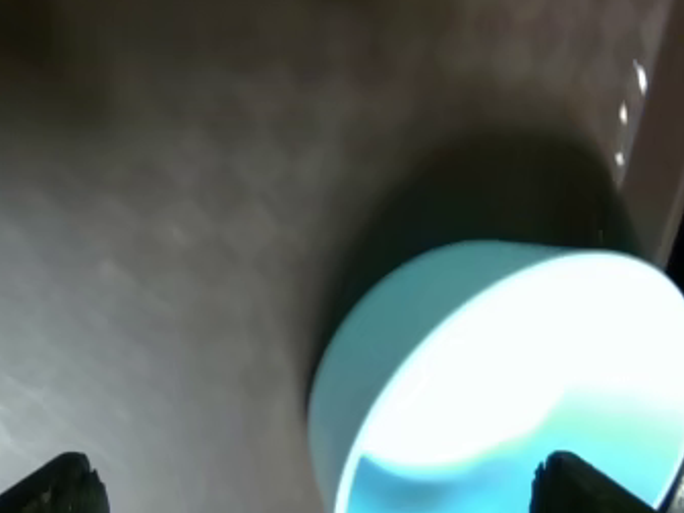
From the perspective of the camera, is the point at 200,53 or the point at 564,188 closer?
the point at 200,53

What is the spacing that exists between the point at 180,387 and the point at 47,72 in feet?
0.286

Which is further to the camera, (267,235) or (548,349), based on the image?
(548,349)

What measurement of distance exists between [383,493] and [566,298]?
8.3cm

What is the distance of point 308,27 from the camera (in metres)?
0.161

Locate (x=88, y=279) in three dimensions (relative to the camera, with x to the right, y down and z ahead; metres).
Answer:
(-0.062, 0.006, 0.158)

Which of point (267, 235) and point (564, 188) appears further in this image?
point (564, 188)

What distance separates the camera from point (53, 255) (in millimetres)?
152

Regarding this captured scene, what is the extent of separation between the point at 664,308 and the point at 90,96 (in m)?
0.154

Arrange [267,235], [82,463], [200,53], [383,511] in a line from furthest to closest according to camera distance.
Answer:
1. [383,511]
2. [267,235]
3. [200,53]
4. [82,463]

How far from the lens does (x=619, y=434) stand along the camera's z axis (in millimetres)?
213

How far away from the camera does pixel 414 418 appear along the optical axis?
0.696 ft

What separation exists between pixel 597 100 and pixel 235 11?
11.7 cm

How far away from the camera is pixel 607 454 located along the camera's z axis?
0.704 ft

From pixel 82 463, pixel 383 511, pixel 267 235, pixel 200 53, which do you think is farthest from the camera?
pixel 383 511

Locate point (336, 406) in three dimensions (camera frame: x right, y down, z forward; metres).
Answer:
(-0.002, 0.039, 0.171)

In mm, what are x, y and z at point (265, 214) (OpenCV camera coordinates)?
(-20, -11, 172)

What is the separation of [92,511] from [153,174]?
8.6 centimetres

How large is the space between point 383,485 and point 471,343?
0.053m

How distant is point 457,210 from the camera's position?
198 mm

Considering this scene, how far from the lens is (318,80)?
16.6 centimetres

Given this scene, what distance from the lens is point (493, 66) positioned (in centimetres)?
18.7

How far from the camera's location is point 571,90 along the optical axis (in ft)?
0.662
